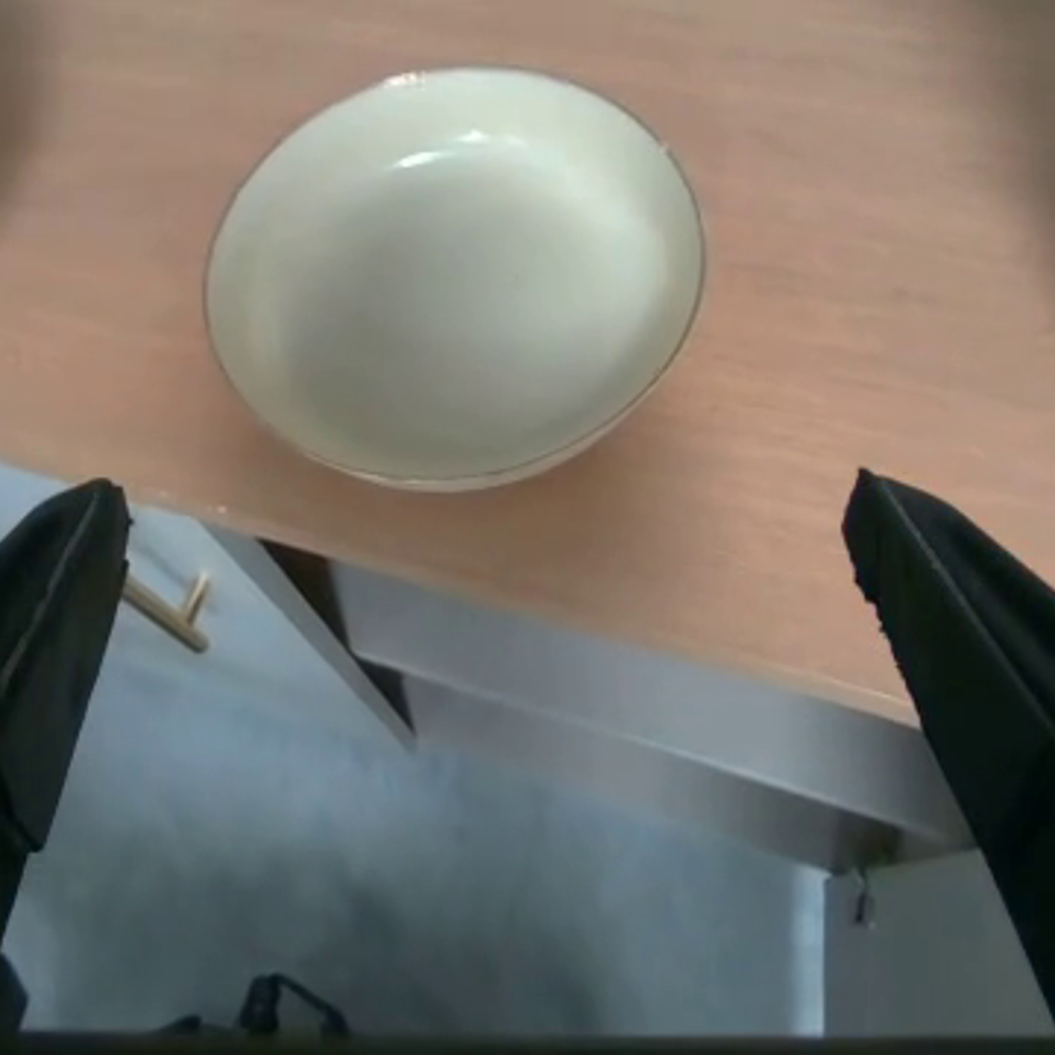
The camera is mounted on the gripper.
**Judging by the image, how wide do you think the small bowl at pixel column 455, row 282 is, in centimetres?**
14.7 centimetres

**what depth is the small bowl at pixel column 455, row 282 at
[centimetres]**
31.1 centimetres

